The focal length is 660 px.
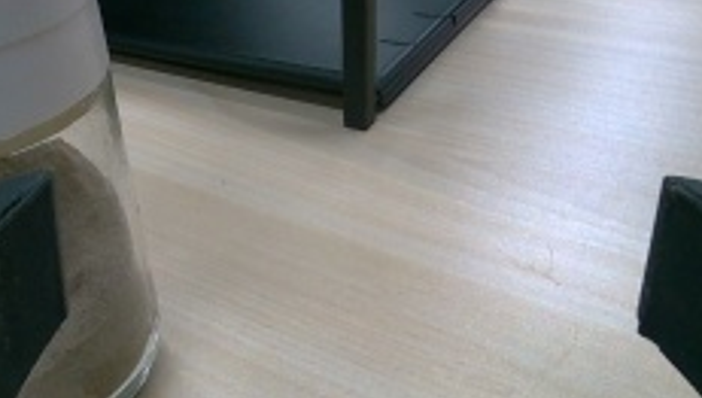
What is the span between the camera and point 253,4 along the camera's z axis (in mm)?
353

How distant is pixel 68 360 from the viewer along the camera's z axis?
0.418ft

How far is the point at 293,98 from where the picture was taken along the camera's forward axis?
0.270m

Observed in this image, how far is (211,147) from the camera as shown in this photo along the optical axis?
240mm

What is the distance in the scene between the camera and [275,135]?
0.812 feet

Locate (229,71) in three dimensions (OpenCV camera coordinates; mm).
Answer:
(-54, -56, 284)

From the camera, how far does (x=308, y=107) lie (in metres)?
0.263

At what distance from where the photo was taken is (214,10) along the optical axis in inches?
13.69

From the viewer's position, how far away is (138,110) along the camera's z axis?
0.854ft

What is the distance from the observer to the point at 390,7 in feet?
1.109
